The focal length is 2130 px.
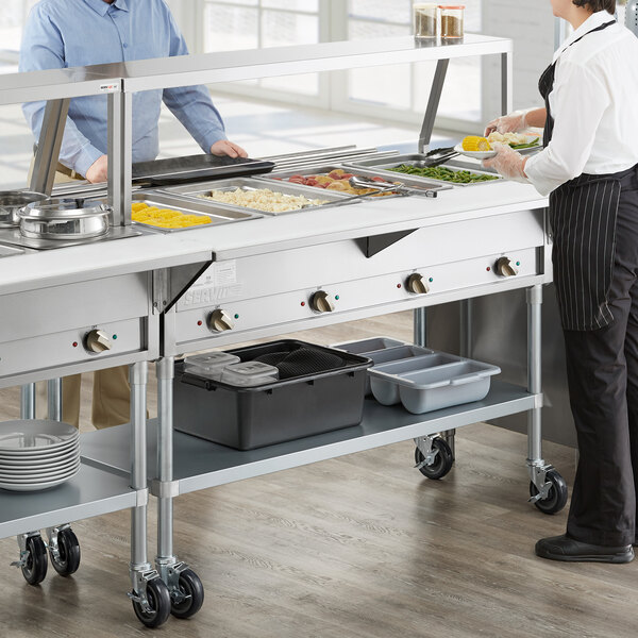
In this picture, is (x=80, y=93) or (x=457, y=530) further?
(x=457, y=530)

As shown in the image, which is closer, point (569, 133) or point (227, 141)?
point (569, 133)

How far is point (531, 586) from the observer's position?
5211 mm

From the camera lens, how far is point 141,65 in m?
5.07

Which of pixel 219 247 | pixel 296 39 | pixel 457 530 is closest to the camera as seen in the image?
pixel 219 247

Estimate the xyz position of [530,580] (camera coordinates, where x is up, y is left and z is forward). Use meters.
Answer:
(-0.64, -0.52, 5.27)

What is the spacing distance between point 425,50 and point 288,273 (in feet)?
3.79

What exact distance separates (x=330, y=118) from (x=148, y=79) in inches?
472

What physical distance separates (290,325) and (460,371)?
132 centimetres

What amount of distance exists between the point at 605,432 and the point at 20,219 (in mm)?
1598

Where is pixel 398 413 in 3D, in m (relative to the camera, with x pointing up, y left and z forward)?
(-0.25, -0.21, 5.77)

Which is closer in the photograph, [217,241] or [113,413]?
[217,241]

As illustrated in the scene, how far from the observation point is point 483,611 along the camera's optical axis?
16.3 ft

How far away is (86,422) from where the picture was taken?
7235 millimetres

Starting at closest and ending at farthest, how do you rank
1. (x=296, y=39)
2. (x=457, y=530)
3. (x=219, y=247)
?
(x=219, y=247)
(x=457, y=530)
(x=296, y=39)

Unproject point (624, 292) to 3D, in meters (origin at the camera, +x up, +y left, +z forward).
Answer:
(0.06, -0.74, 5.15)

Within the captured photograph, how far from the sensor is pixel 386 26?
1613 centimetres

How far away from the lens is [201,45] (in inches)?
725

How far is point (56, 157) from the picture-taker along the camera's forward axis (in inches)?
201

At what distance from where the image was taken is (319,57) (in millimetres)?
5409

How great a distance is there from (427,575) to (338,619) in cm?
45

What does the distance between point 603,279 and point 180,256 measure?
3.87 ft

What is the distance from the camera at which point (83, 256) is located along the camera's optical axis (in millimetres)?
4386
